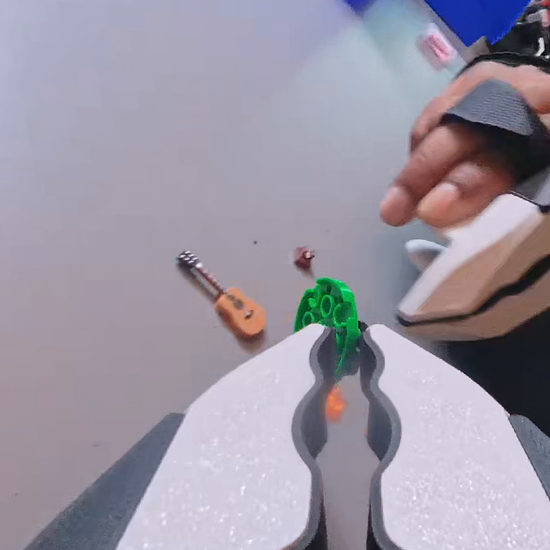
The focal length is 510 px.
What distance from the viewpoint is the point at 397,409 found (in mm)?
91

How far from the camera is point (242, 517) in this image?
0.071m

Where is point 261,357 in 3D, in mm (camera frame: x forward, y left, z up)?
(112, 2, -19)

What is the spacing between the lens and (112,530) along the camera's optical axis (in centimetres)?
7.2

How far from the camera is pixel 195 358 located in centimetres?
17.8

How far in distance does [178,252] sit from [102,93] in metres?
0.069

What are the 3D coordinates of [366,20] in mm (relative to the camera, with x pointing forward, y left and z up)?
(439, -78, 194)

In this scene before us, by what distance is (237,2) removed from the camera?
0.324 meters

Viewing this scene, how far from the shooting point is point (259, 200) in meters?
0.243

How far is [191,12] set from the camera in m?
0.290

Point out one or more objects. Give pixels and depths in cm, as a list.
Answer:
- green round studded plate (327, 304): 14.5 cm
- grey table (38, 56): 21.2 cm
- tiny toy guitar (230, 300): 19.5 cm

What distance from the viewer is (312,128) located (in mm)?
306
